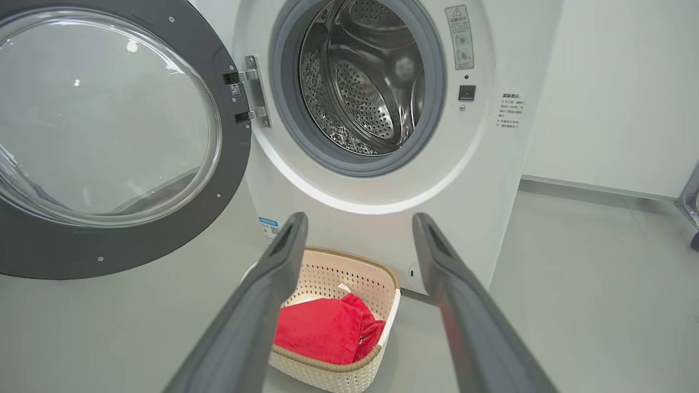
Does the camera see point (x=246, y=209) at a greater distance than the drum near (x=371, y=82)?
yes

Quick one: depth of point (x=619, y=299), in millimetres?
569 mm

what is distance between the drum near (x=371, y=82) and point (x=246, y=209)
In millimetres, please.
610 mm

Would point (x=221, y=23) be farther from the viewpoint than point (x=107, y=196)?
yes

